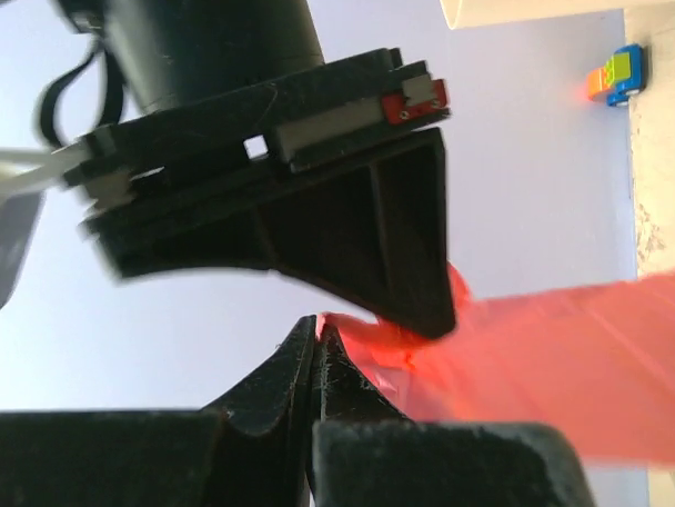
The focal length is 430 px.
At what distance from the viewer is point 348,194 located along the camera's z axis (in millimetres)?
133

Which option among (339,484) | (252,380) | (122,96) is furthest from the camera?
(122,96)

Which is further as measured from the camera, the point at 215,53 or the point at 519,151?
the point at 519,151

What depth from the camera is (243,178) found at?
106 mm

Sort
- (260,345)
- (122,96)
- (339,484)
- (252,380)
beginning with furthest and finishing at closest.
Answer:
(260,345) > (122,96) > (252,380) > (339,484)

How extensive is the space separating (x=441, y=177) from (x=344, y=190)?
3.0cm

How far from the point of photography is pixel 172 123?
0.092 m

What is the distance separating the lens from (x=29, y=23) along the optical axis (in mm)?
629

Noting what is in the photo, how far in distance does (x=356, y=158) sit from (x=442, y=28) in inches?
25.48

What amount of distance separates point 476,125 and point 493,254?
0.196 meters

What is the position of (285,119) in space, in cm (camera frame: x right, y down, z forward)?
(-1.2, -3.1, 10.0)

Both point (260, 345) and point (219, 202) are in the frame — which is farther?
point (260, 345)

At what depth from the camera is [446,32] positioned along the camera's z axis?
65.6 cm

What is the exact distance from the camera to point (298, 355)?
106 millimetres

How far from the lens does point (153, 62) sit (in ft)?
0.338

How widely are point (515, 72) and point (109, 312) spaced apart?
713mm

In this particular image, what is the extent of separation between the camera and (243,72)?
0.337 ft

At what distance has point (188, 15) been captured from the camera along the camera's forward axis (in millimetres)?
99

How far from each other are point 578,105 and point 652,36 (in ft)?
0.381

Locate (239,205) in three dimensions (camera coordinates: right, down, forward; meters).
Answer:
(-0.024, -0.012, 0.106)

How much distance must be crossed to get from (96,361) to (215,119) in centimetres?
68.4

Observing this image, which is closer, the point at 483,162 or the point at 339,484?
the point at 339,484

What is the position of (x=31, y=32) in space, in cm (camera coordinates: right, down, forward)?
(-44.4, -32.0, 62.9)
